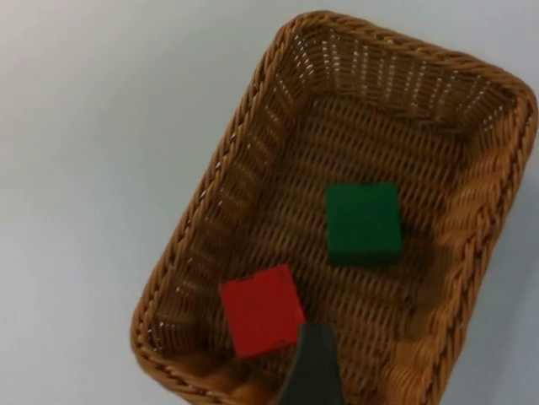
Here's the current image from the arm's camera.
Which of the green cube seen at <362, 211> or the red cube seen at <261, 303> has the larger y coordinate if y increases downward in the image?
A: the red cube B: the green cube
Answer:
A
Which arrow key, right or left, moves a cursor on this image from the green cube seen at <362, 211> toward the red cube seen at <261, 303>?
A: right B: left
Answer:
B
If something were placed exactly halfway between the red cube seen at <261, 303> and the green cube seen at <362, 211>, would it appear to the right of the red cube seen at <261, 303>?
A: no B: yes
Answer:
B
